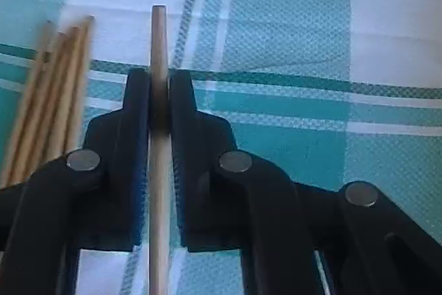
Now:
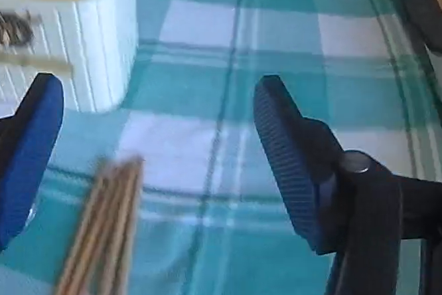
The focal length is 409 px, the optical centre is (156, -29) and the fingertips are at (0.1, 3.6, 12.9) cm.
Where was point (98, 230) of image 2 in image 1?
[37, 126]
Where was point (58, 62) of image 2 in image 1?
out of view
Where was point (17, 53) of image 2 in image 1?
out of view
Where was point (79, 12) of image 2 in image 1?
out of view
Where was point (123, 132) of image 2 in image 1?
out of view
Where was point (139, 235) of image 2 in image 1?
[85, 131]
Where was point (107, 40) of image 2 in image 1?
out of view
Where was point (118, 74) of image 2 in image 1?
out of view
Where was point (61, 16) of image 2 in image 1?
out of view
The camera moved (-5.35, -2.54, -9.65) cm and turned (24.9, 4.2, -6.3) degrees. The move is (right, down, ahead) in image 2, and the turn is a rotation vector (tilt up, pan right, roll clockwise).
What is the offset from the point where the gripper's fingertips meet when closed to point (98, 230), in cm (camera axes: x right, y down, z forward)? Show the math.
Match in image 1: (37, 126)
Lens distortion: large, but it has little effect on this depth
Corrected for the turn = (37, 126) rotated by (-24.9, -4.2, 6.3) degrees = (-78, 375)
Parallax in x = -78 - 98 = -176 px
Pixels from centre = -78 - 156 = -234 px
Depth = (focal length * move right - pixels from centre * move ahead) / parallax = (409 * (-5.35) - (-234) * (-9.65)) / (-176) = (-2188.15 - 2258.1) / (-176) = -4446.25 / (-176) = 25.3 cm
Right of the camera: about -4.2 cm
Down from the camera: about 18.8 cm
From the fingertips = (right, down, depth) - fingertips = (-4.2, 18.8, 25.3) - (0.1, 3.6, 12.9) = (-4.3, 15.2, 12.4) cm
If I closed now, would that point be between the fingertips? no
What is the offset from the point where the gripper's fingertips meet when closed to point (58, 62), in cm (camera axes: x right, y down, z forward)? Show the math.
Match in image 1: out of view, so can't triangulate
Estimated depth: about 31.7 cm
Right of the camera: about -7.9 cm
Down from the camera: about 7.3 cm
From the fingertips = (right, down, depth) - fingertips = (-7.9, 7.3, 31.7) - (0.1, 3.6, 12.9) = (-8.0, 3.7, 18.8) cm
If I closed now, would that point be between the fingertips? no
